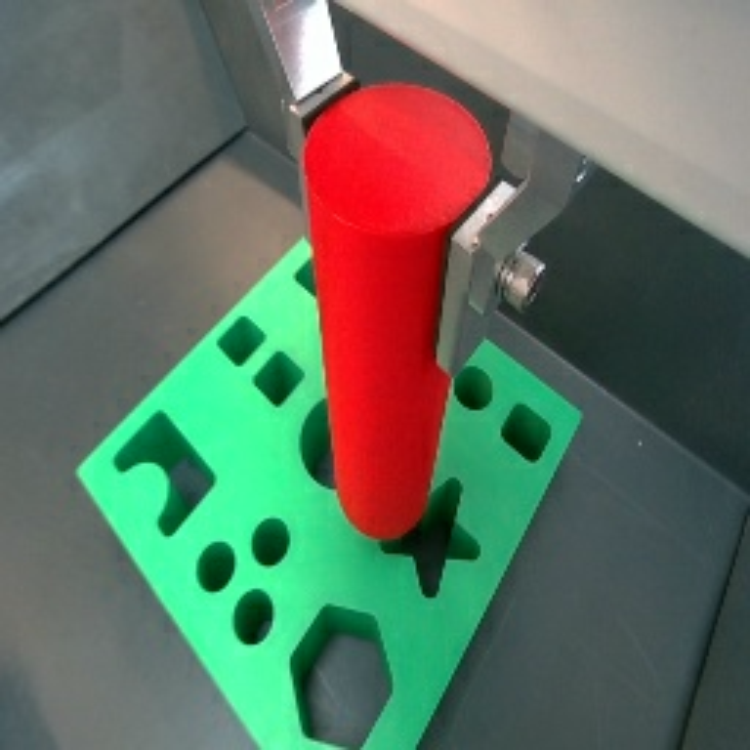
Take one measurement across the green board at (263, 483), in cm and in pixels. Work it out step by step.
True span ≈ 23.5 cm
Edge pixels: (133, 410), (484, 606)
Span in pixels = sqrt((484 - 133)^2 + (606 - 410)^2) = 402 px
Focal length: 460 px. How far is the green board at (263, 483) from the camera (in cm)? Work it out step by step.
Depth = focal length * true span / span in pixels = 460 * 23.5 / 402 = 26.9 cm
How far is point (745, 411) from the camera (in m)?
0.297
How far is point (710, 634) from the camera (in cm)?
28.0
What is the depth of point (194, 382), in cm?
30.9
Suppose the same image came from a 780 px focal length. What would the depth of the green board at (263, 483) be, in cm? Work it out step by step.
Depth = focal length * true span / span in pixels = 780 * 23.5 / 402 = 45.6 cm
